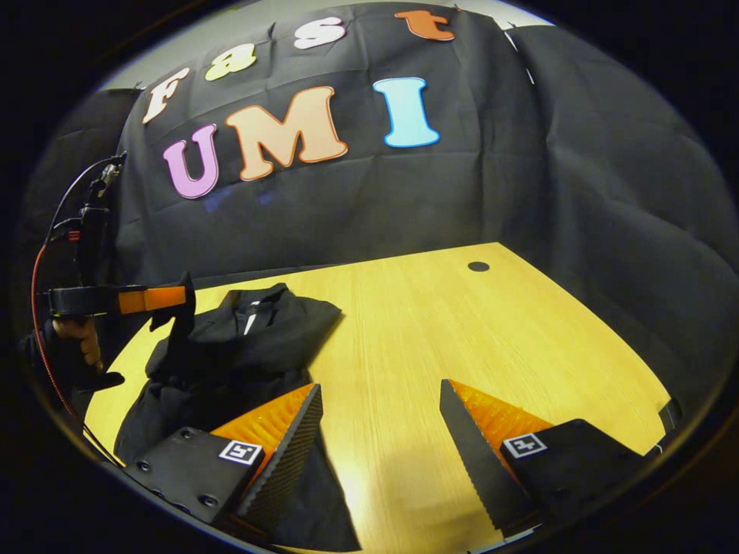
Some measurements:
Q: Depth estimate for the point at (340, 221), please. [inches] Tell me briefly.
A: Approximately 31.0 inches.
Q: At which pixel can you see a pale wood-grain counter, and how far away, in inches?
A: (425, 330), 16.3 inches
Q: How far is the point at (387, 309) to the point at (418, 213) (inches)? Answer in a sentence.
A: That's roughly 16.2 inches.
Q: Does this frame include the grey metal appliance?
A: no
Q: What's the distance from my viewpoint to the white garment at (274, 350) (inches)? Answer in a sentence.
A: This image doesn't seem to have a white garment in it.
